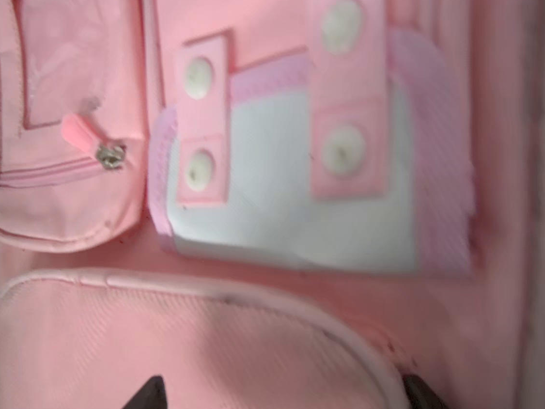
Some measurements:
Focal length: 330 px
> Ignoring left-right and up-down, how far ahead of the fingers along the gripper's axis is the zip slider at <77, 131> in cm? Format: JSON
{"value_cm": 8.6}
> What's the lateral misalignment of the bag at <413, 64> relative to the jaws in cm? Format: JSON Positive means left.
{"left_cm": -3.5}
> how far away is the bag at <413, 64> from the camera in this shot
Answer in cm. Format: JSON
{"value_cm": 8.7}
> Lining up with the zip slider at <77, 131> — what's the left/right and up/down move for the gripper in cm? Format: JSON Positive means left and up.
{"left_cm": 9.3, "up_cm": 4.9}
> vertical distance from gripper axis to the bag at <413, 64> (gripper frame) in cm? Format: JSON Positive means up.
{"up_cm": 8.0}
